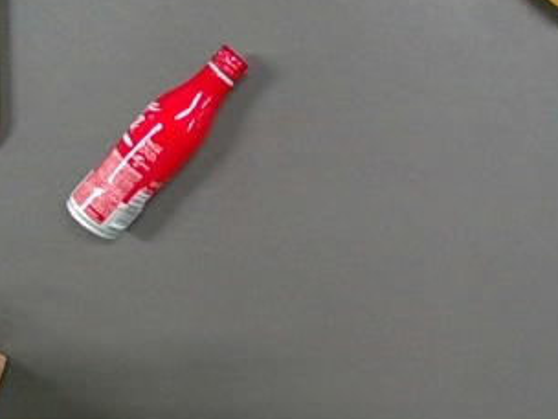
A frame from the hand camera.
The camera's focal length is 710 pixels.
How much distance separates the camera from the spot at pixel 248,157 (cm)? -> approximately 62.3 centimetres
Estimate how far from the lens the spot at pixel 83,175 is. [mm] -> approximately 638 millimetres
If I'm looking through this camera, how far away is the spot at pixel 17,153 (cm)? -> approximately 64.4 centimetres
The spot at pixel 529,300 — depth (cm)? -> approximately 60.5 centimetres
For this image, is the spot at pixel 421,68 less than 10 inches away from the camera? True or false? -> false
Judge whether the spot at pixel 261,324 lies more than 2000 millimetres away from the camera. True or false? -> false
